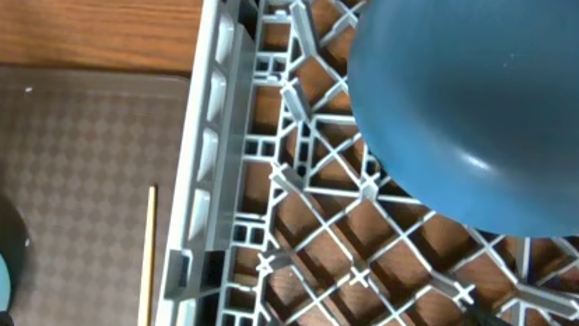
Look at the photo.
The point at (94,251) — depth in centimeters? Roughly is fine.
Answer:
37 centimetres
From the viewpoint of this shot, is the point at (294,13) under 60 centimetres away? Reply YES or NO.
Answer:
YES
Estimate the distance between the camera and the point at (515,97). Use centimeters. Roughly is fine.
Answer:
23 centimetres
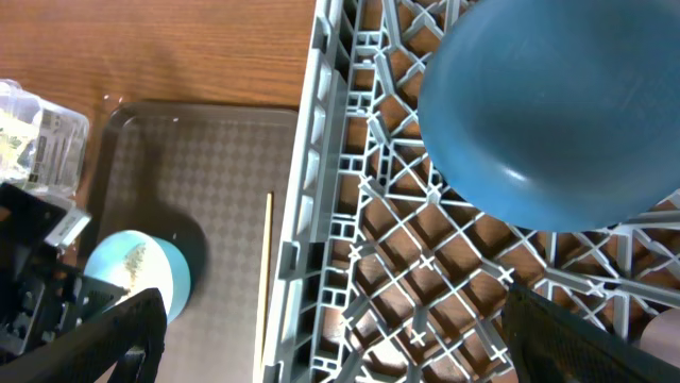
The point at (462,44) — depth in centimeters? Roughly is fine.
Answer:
24 centimetres
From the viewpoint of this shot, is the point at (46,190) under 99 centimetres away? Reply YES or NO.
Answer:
YES
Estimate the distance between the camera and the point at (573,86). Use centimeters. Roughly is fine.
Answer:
22 centimetres
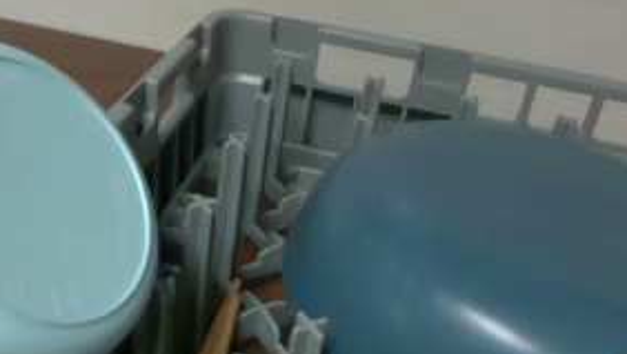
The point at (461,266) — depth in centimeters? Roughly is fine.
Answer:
24 centimetres
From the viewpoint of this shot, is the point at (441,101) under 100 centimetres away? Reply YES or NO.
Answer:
YES
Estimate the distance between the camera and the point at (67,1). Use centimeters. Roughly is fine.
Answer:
64 centimetres
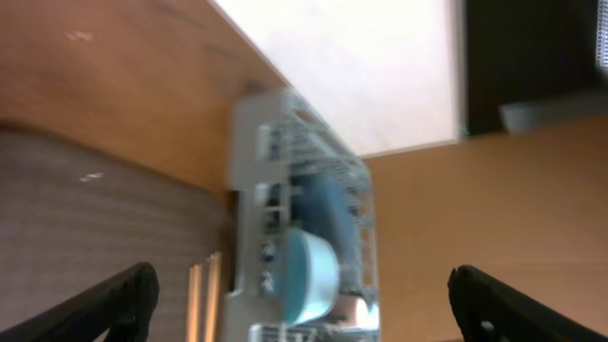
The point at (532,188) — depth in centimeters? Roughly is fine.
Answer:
88 centimetres
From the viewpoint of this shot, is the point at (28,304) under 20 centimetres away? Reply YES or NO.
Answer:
NO
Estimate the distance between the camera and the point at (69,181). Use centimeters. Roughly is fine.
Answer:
28 centimetres
